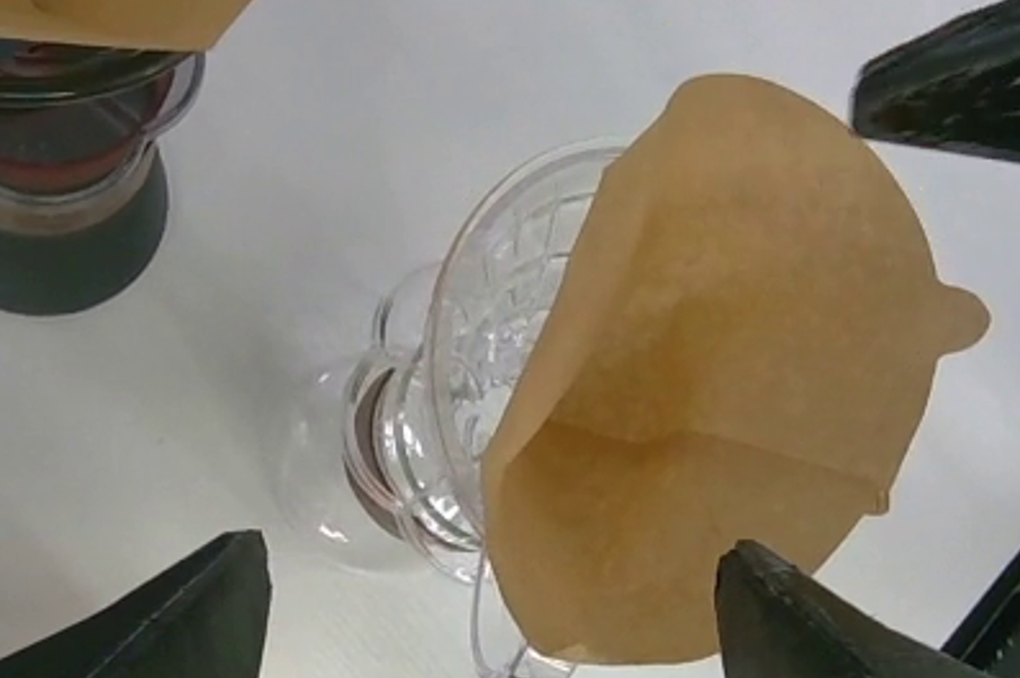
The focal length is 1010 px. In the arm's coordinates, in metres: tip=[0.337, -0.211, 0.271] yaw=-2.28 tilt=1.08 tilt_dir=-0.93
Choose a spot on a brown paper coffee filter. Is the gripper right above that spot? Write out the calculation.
Brown paper coffee filter: at (751, 327)
Spot straight below the gripper: (244, 594)
Error right in the image ≈ 0.068 m
Error up in the image ≈ 0.051 m
Image right, in the arm's axes = (cos(yaw), sin(yaw)) = (cos(-2.28), sin(-2.28)) = (-0.651, -0.759)
Image up, in the arm's axes = (-sin(yaw), cos(yaw)) = (0.759, -0.651)
Move = error right * image right + error up * image up = 0.068 * (-0.651, -0.759) + 0.051 * (0.759, -0.651) = (-0.006, -0.085) m
Goal = tip + move = (0.337, -0.211) + (-0.006, -0.085) = (0.331, -0.296) m
Length of the move = sqrt((-0.006)^2 + (-0.085)^2) = 0.085 m
Lined up (within 0.02 m)? 0.085 >= 0.02, so no
